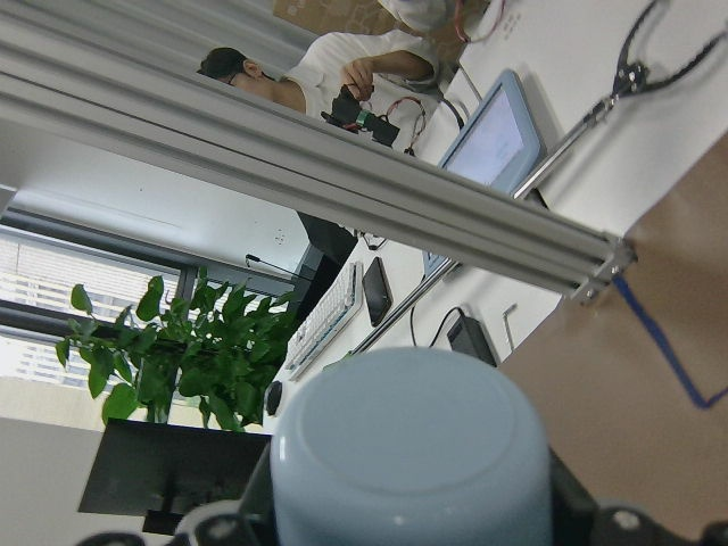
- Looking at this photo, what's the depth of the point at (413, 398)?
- approximately 5 inches
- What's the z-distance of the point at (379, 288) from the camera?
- approximately 44 inches
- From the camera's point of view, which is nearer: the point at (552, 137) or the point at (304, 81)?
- the point at (552, 137)
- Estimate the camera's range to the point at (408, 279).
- approximately 40 inches
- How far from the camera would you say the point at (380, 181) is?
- approximately 15 inches
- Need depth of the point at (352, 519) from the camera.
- approximately 4 inches
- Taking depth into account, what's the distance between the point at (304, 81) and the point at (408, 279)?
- approximately 30 inches
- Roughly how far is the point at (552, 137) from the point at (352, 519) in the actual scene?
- approximately 29 inches
